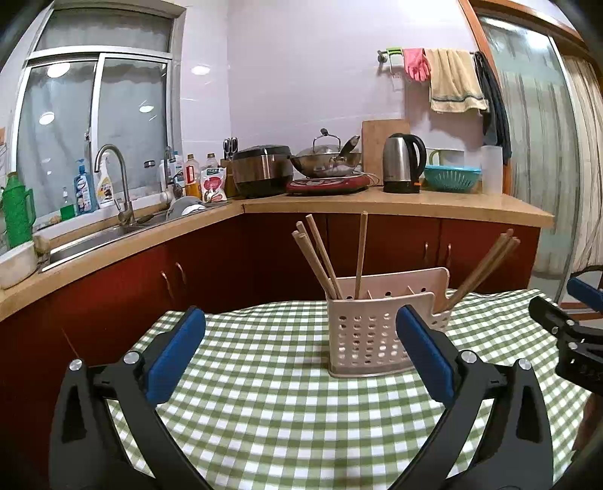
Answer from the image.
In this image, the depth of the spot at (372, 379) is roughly 29.6 centimeters.
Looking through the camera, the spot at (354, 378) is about 30.4 centimeters away.
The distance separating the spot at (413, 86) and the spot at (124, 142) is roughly 165.7 centimeters.
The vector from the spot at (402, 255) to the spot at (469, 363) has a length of 67.0 centimeters.
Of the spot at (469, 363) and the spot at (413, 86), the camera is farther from the spot at (413, 86).
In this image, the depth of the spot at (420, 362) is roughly 8.3 centimeters.
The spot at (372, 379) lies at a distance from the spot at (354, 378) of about 2.7 centimeters.
